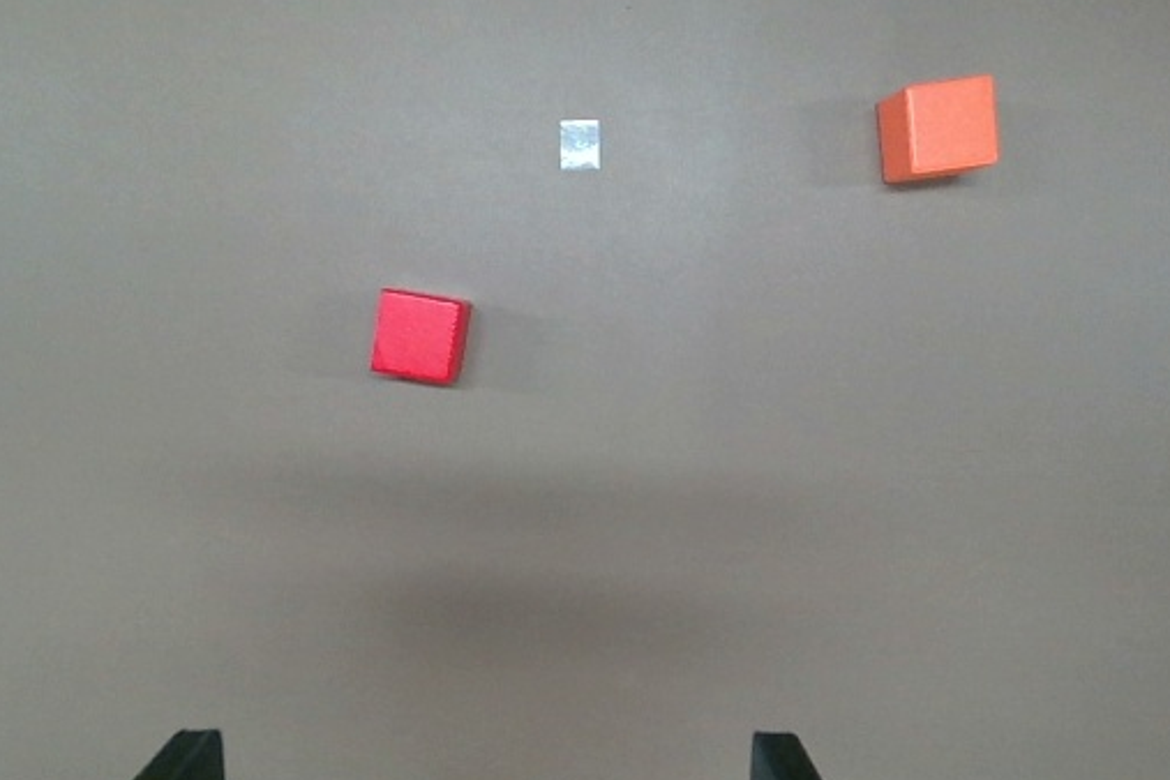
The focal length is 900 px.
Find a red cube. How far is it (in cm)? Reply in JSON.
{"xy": [421, 335], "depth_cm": 52.6}
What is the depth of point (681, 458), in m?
0.578
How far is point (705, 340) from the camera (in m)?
0.567
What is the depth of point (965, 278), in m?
0.559
